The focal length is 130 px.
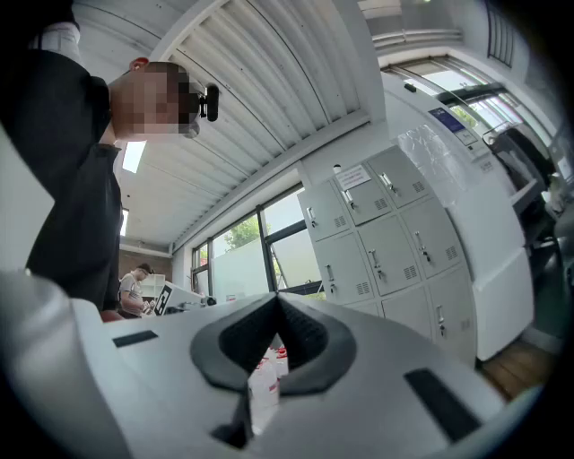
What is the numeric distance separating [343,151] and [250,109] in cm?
122.2

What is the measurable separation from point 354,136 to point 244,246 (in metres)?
2.421

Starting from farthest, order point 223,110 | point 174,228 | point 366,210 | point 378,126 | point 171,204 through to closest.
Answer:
1. point 174,228
2. point 171,204
3. point 378,126
4. point 223,110
5. point 366,210

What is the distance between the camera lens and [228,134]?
142.9cm

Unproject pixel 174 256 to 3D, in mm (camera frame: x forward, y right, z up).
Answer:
(3397, -3236, -881)

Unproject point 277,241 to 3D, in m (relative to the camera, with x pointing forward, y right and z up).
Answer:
(2.067, -0.075, -0.216)

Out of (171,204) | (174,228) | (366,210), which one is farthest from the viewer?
(174,228)

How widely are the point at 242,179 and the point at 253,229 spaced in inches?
34.48

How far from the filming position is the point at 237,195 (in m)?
2.183

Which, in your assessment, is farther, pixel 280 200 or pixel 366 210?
pixel 280 200

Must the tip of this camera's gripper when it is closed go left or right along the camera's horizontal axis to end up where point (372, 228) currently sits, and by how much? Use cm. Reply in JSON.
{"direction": "right", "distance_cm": 57.7}

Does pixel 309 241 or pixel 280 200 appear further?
pixel 280 200

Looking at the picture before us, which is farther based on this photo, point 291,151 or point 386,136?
point 291,151

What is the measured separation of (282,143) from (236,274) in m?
2.287

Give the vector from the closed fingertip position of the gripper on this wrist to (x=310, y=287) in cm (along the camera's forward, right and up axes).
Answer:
(148.6, 36.0, -69.4)

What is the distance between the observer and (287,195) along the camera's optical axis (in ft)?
7.037

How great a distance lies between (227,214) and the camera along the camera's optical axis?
2.401 metres

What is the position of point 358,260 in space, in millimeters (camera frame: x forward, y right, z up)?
(768, 472, -205)

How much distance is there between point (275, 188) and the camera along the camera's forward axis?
2.091 meters

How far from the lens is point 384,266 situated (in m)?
0.675

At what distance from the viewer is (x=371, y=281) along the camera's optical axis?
0.692 m

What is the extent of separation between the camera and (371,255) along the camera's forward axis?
2.399 feet

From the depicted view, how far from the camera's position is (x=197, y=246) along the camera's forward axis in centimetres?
329.9

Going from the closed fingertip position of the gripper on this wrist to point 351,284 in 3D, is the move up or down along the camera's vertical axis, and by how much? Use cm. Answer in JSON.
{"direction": "down", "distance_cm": 30.2}

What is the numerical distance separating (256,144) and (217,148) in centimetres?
53.0

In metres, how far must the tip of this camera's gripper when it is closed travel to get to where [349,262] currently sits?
0.828

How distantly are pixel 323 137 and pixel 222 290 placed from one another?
310.4cm
